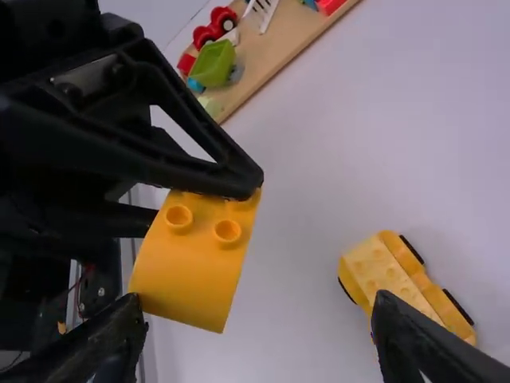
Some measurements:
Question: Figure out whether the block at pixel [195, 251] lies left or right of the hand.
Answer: left

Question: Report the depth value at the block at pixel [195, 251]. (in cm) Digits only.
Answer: 9.5

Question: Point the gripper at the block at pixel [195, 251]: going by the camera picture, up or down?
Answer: up

